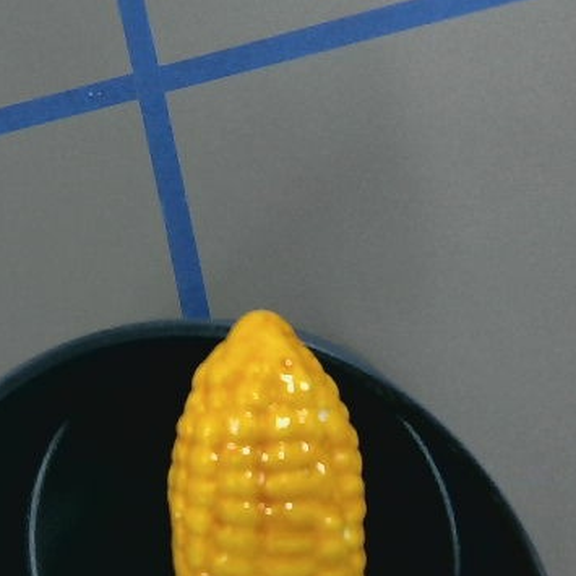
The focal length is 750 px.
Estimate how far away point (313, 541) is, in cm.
13.8
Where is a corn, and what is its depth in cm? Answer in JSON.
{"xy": [266, 484], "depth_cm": 13.9}
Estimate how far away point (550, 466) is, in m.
0.250
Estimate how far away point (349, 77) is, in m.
0.266
